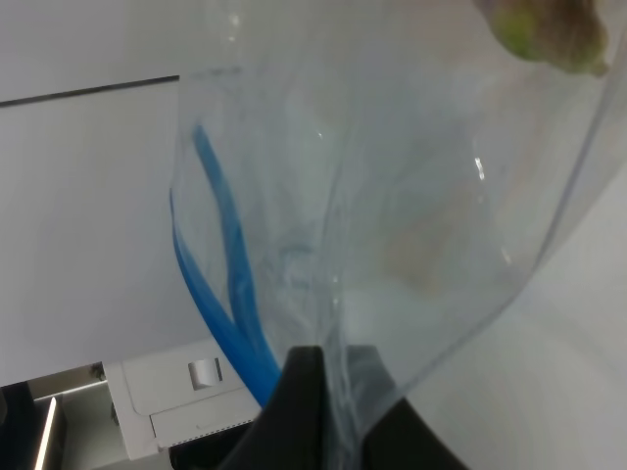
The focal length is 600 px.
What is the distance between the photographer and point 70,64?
0.434 meters

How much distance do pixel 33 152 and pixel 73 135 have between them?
0.105ft

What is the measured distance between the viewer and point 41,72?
432 millimetres

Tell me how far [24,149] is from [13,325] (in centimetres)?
14.9

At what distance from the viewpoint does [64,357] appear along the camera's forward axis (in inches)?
20.45

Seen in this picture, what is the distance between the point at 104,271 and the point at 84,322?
5.1cm

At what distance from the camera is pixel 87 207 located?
0.475m

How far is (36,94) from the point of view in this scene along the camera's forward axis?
43.8 centimetres

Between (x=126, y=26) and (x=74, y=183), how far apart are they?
0.413 ft

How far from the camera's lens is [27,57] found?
0.426 m

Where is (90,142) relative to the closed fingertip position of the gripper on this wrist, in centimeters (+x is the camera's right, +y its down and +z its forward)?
(-17.4, -10.1, 33.9)

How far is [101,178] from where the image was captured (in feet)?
1.540

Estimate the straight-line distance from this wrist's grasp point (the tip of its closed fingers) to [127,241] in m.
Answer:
0.403

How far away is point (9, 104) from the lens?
0.436 m

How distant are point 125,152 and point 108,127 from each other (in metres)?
0.022

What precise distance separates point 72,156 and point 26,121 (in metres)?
0.039

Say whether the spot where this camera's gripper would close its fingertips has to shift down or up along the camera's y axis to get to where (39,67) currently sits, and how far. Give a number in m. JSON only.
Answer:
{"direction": "up", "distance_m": 0.150}

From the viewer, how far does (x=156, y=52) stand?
0.444m

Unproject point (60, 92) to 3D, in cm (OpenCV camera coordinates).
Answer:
(-18.7, -10.5, 44.1)

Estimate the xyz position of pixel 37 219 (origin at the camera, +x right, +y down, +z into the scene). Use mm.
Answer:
(-217, -13, 470)

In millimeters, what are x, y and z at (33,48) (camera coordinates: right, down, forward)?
(-199, -132, 425)
